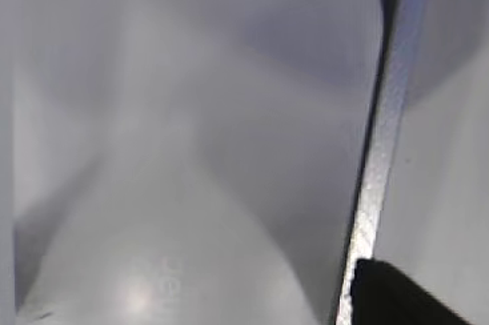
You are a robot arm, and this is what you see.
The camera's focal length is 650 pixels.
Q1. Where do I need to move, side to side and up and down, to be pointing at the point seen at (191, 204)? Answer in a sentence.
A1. The alignment correction needed for the point seen at (191, 204) in the gripper's frame is 0.5 cm right and 1.6 cm up.

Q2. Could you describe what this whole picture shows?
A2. It is a blurry close-up of smooth, pale grey surfaces with soft shadows and a bright spot of reflected light near the bottom. A narrow, shiny strip with a dark edge runs down the right side. A black shape pokes in at the bottom right corner, probably part of the gripper.

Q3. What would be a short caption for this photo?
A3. Blurry close-up of grey surfaces

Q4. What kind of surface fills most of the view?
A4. A smooth, slightly shiny grey surface fills most of the view, though its material isn't clear.

